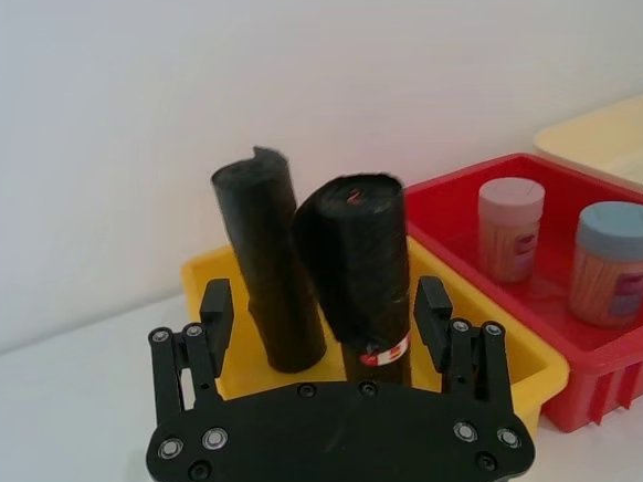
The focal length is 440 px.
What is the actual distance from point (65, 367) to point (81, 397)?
0.158ft

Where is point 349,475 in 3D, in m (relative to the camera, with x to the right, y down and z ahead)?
(0.006, 0.054, 0.099)

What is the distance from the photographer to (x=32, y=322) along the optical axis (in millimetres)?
416

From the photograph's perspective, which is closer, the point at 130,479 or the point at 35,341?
the point at 130,479

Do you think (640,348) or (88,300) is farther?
(88,300)

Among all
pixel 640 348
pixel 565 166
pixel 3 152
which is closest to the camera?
pixel 640 348

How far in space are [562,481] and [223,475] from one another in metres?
0.251

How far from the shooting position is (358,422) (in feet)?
0.364

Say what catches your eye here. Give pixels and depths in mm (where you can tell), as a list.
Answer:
- slimmer plain black roll (266, 262): 276 mm
- garbage bag (364, 262)

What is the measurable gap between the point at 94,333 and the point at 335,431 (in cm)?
39.7

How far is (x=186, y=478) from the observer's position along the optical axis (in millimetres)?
99

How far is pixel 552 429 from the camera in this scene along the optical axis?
0.947 ft

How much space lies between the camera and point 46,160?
364 mm

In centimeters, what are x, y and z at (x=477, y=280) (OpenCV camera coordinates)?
(11.1, 2.8, 30.9)

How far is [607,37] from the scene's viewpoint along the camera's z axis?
1.715ft

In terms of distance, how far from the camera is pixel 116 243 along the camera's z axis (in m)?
0.418

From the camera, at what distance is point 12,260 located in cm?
38.5

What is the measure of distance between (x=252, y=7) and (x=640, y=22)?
1.581 ft
